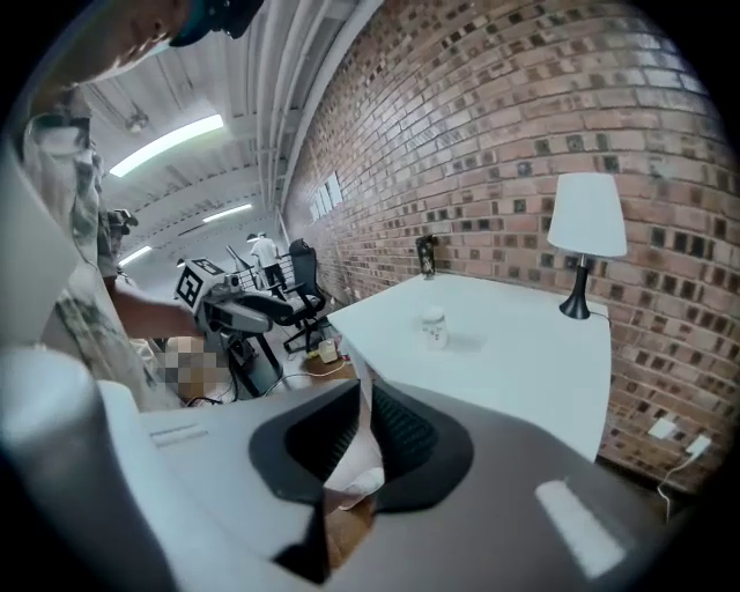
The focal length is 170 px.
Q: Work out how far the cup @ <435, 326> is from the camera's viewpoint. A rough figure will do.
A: 37 cm.
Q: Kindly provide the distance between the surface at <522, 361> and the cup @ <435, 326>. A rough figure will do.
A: 20 cm.
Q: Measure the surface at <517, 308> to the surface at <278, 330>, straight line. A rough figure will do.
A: 269 cm.
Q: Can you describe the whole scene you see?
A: I'm looking at a table against a brick wall, with a lamp, a small pale container and a dark object on it. To the left there are people, an office chair and equipment in a large room with bright ceiling lights. My own gripper fills the bottom of the view.
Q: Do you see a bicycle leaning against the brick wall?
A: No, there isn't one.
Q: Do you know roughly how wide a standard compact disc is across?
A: A standard compact disc is 12 centimetres across.
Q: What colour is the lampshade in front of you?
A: White
